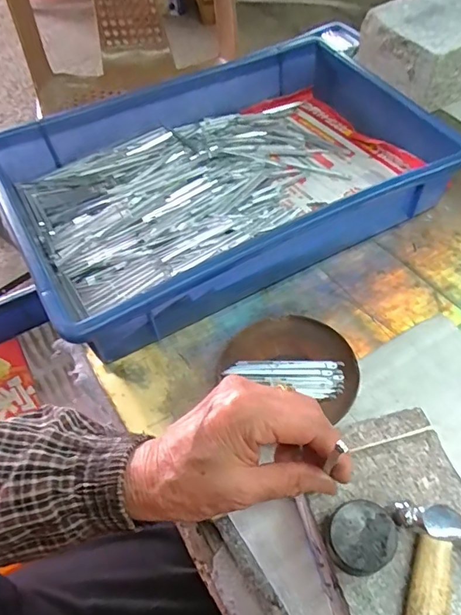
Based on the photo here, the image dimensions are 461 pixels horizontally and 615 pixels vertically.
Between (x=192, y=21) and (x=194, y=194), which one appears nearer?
(x=194, y=194)

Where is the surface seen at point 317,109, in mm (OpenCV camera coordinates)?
(118, -260, 634)

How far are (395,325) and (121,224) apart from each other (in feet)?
0.95

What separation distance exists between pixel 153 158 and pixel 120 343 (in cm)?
23.1

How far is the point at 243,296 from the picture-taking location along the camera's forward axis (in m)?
0.46

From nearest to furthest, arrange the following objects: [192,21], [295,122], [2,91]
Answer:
[295,122] < [2,91] < [192,21]

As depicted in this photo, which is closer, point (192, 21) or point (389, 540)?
point (389, 540)

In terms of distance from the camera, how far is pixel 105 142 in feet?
1.90

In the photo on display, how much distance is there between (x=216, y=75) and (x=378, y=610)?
55.4 centimetres

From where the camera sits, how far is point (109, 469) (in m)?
0.25

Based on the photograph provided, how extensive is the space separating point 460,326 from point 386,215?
13.7cm

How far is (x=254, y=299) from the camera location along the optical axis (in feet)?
1.53

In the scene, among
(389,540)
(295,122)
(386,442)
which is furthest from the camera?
(295,122)

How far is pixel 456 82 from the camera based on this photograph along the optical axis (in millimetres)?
602

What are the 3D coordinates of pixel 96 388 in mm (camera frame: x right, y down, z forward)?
(-117, 74, 428)

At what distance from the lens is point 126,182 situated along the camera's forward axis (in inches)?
20.58

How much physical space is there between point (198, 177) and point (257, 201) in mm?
71

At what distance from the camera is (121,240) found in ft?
1.59

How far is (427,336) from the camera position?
0.41 meters

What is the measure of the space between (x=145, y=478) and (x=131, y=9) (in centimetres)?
94.6

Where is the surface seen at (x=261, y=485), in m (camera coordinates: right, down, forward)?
(0.017, 0.096, 0.243)

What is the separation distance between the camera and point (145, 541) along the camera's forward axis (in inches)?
15.62
